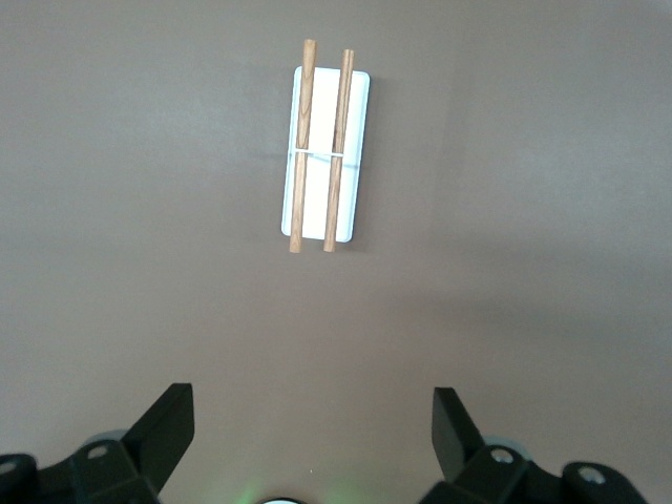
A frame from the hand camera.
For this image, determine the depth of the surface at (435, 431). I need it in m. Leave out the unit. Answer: 0.15
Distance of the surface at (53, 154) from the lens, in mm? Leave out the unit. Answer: 614
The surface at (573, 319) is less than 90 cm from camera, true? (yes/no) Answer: yes
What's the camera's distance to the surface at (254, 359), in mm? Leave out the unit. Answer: 655
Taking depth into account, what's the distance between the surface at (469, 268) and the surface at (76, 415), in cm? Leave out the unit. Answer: 70
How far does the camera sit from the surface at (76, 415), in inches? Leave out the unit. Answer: 27
